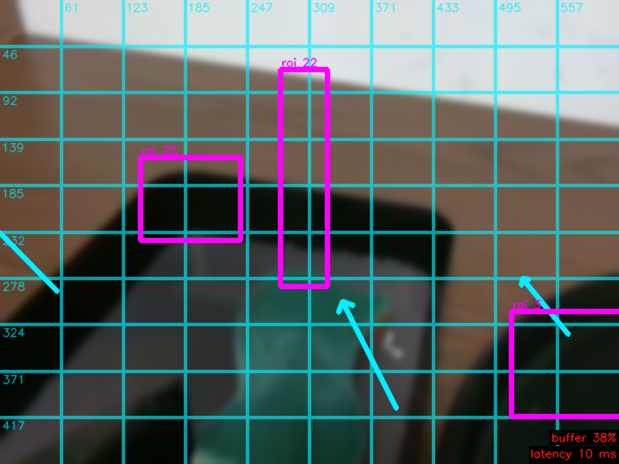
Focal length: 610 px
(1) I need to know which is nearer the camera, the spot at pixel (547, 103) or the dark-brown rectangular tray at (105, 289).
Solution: the dark-brown rectangular tray at (105, 289)
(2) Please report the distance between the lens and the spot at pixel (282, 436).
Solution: around 253 mm
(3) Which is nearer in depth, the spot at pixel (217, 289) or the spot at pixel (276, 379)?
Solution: the spot at pixel (276, 379)
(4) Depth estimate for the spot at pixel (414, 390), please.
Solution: around 298 mm
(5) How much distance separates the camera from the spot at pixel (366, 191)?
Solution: around 456 mm
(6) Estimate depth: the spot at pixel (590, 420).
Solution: around 279 mm
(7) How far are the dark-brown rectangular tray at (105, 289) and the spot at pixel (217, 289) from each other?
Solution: around 58 mm
